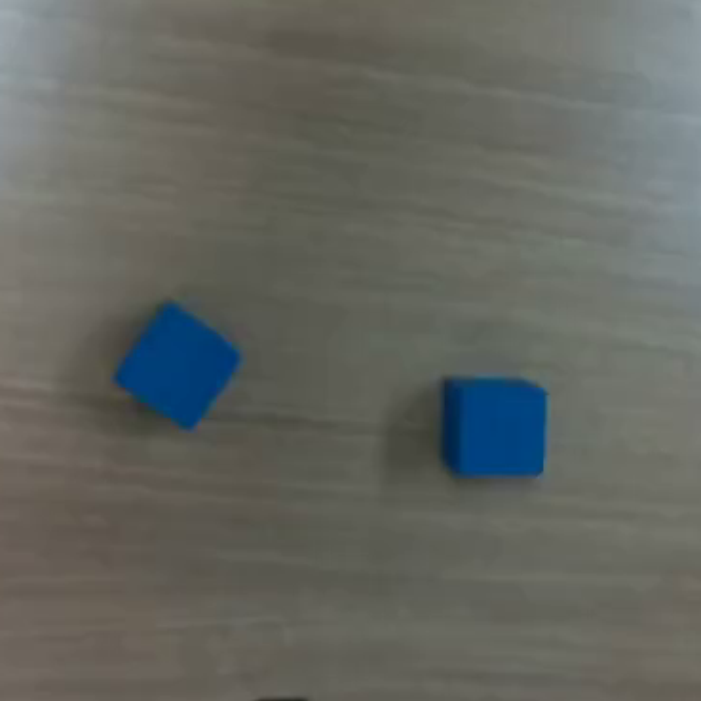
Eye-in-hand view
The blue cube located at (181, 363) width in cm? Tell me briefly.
It measures about 2.5 cm.
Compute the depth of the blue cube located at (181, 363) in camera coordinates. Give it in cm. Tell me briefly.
Its depth is about 31.2 cm.
